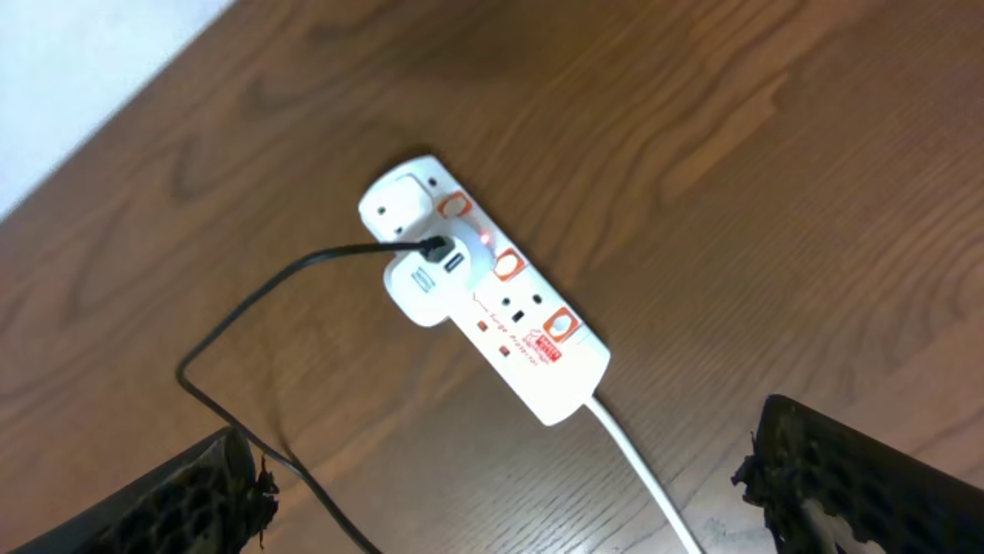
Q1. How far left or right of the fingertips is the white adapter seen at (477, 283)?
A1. Left 0.8 centimeters.

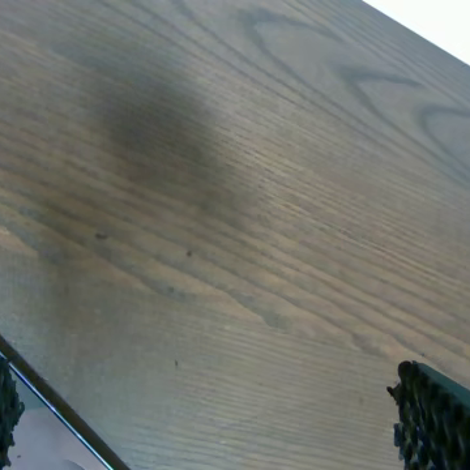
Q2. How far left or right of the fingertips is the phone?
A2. Left 9.5 centimeters.

